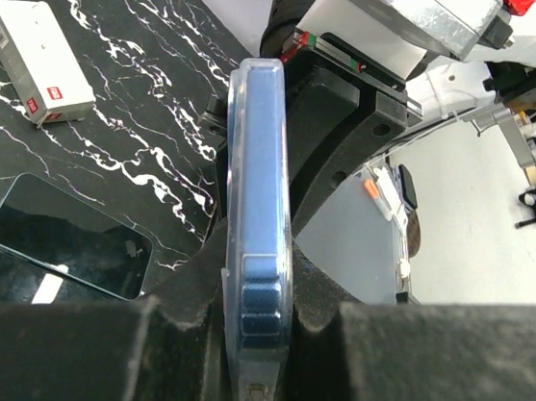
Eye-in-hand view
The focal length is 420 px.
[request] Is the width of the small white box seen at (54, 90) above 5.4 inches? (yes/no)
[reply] No
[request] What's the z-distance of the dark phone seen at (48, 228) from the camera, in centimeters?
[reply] 36.3 centimeters
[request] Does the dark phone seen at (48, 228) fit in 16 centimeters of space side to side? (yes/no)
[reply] Yes
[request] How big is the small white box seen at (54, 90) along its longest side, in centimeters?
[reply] 11.9 centimeters
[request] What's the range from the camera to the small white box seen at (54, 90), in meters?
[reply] 0.382 meters
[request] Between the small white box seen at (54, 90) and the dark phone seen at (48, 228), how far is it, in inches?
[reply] 5.0 inches
